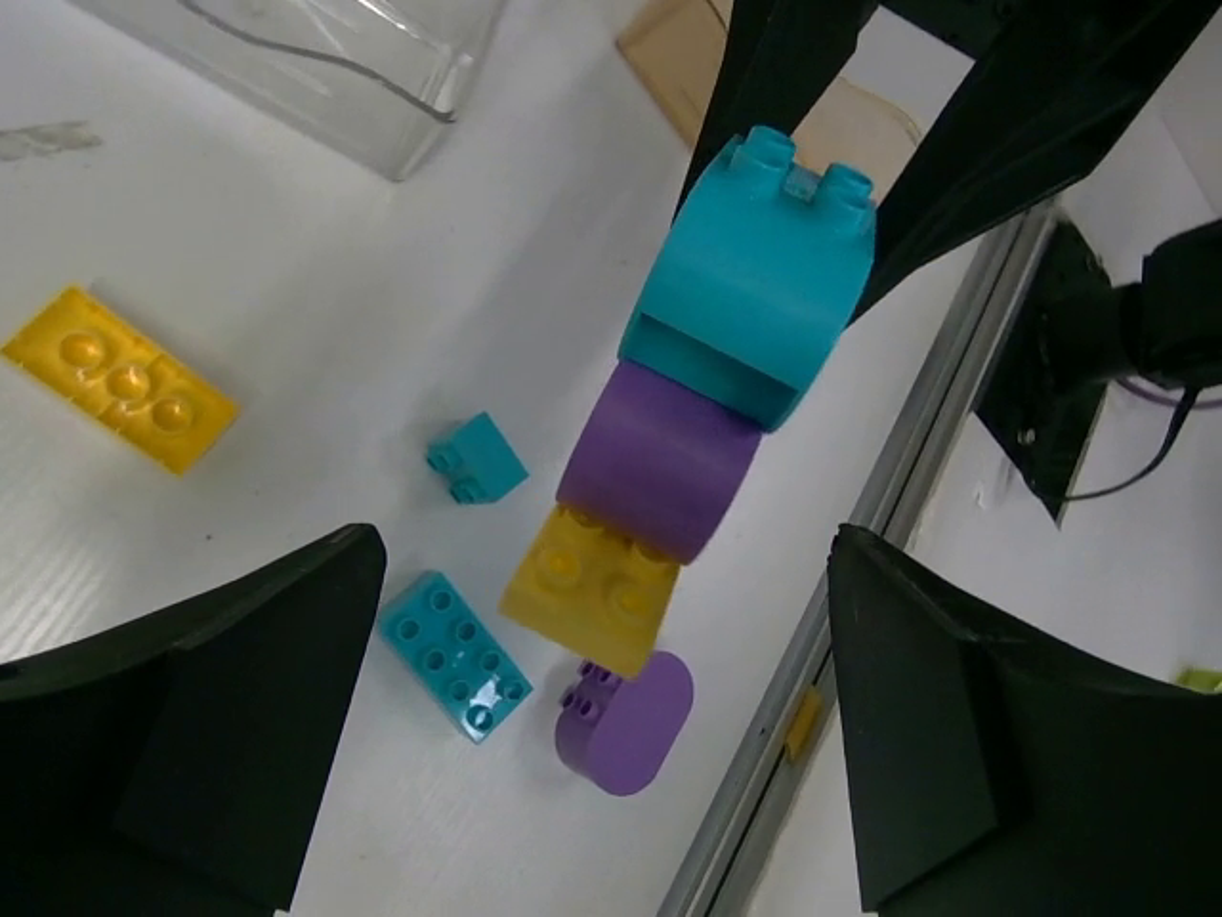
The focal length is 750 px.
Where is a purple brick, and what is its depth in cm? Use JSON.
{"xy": [659, 463], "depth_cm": 13.9}
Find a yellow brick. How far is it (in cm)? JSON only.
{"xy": [587, 587], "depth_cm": 15.1}
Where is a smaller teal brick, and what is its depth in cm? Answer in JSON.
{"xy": [430, 625], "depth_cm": 28.7}
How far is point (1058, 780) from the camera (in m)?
0.069
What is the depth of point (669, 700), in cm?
32.4
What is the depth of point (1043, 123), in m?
0.135
